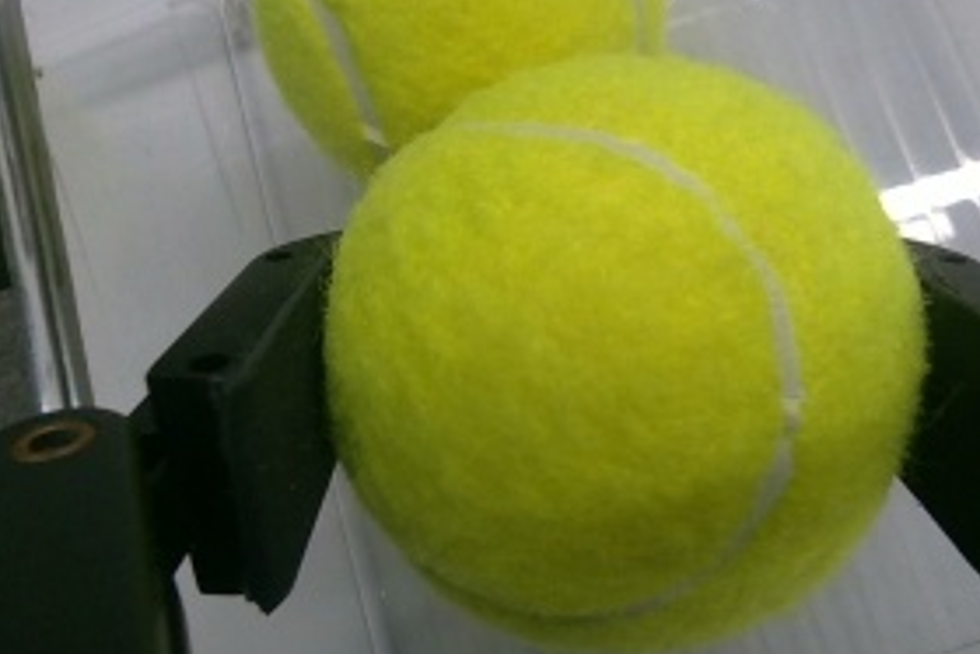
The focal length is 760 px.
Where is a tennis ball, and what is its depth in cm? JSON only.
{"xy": [624, 316], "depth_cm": 7.2}
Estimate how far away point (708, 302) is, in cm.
7.2
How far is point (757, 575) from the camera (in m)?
0.08
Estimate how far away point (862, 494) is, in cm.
8.2
